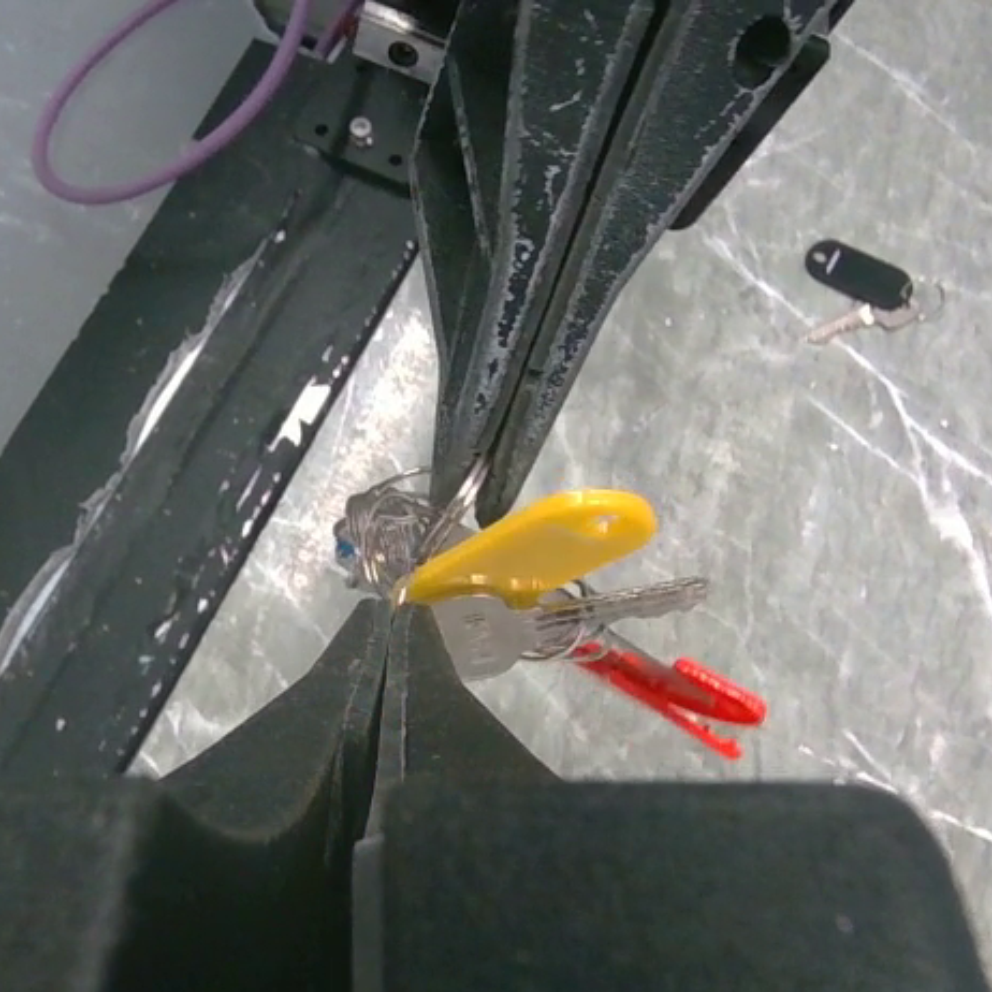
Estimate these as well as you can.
<question>From which side should air be blown at the black key at (855, 273) to move it toward the photo's middle, right or left?</question>
<answer>right</answer>
<question>If this photo were turned upside down, which would then appear higher in it: the black key at (855, 273) or the yellow-tagged key at (578, 531)?</question>
<answer>the yellow-tagged key</answer>
<question>If a push sent the black key at (855, 273) sliding toward the yellow-tagged key at (578, 531), which direction would it head from the camera's viewpoint, right or left?</question>
<answer>left</answer>
<question>Suppose the lens is sharp at the distance of the yellow-tagged key at (578, 531). Is the black key at (855, 273) blurry from being behind the focus or in front of the focus?</question>
<answer>behind the focus</answer>
